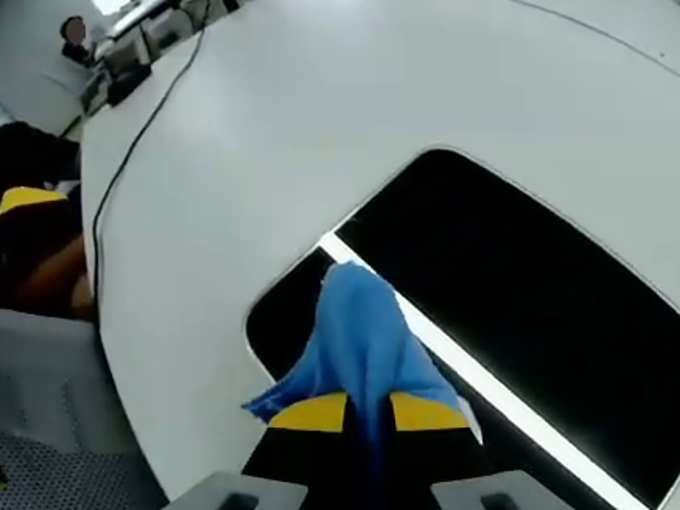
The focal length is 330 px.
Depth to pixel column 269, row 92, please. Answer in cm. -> 26.7 centimeters
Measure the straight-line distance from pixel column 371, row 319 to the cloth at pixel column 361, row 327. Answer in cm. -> 0.4 centimeters
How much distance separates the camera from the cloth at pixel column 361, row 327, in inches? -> 4.6 inches
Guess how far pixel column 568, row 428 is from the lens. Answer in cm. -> 9.5 centimeters
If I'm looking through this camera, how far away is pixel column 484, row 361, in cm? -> 12.0 centimeters
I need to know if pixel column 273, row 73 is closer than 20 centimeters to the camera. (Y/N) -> N
